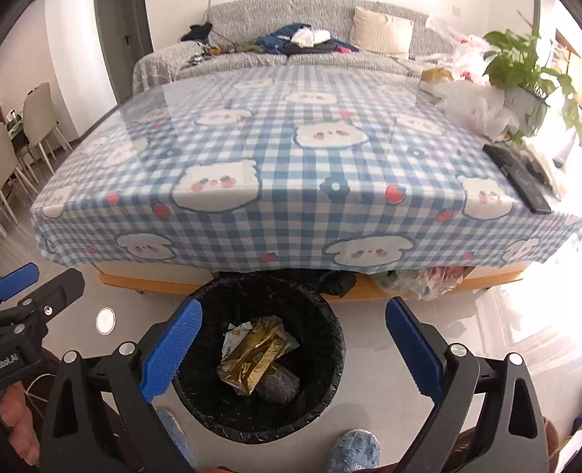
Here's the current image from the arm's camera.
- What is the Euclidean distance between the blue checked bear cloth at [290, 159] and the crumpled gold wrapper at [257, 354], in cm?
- I'd say 36.8 centimeters.
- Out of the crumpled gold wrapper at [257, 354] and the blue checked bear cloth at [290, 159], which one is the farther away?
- The crumpled gold wrapper is the farther one.
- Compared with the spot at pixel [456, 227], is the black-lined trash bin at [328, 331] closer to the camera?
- Nope.
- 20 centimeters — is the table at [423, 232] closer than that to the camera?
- Nope.
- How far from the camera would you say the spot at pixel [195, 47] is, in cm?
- Around 113.2 centimeters.
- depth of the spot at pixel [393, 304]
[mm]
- Around 102 millimeters.
